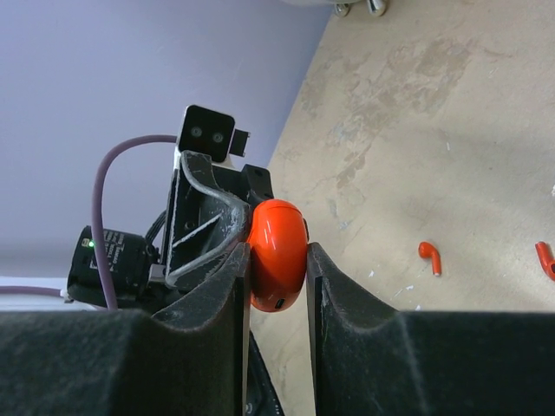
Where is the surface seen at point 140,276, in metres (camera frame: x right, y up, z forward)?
(-0.116, -0.053, 0.277)

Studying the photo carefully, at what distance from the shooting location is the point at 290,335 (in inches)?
18.71

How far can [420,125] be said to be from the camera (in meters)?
0.367

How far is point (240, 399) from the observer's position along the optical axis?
0.090 m

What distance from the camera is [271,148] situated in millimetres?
751

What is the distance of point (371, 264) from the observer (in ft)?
1.230

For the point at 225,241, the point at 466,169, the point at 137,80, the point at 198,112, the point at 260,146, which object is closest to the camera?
the point at 225,241

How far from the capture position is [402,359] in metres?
0.038

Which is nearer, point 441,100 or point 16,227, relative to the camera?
point 441,100

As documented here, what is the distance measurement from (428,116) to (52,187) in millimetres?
663

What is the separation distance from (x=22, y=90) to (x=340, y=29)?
21.91 inches

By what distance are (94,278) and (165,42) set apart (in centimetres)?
50.5

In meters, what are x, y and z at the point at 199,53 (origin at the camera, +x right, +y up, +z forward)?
(-0.158, 0.300, 0.636)

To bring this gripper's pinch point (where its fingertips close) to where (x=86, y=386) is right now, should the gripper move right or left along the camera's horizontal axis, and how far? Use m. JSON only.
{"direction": "left", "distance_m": 0.016}

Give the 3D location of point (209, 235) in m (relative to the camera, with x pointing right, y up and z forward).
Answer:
(-0.042, -0.013, 0.195)

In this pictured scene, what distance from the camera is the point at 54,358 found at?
0.031m

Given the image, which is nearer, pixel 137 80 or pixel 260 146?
pixel 137 80

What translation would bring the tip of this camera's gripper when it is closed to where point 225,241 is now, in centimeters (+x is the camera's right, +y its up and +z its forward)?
(-2.7, 0.2, 1.5)

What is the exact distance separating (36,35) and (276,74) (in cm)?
41.4

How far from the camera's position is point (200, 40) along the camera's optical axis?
628mm

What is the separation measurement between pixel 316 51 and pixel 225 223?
0.597 m

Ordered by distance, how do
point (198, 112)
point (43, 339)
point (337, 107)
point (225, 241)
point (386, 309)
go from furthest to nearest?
point (337, 107) > point (198, 112) > point (225, 241) > point (386, 309) > point (43, 339)

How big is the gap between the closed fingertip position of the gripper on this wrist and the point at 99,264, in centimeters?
17.3

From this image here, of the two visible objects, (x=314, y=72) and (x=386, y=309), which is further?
(x=314, y=72)

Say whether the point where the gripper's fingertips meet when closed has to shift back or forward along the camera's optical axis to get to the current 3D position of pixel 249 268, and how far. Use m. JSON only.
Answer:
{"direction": "back", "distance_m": 0.031}

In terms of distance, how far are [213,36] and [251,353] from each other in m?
0.566

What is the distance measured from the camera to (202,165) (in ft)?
0.764
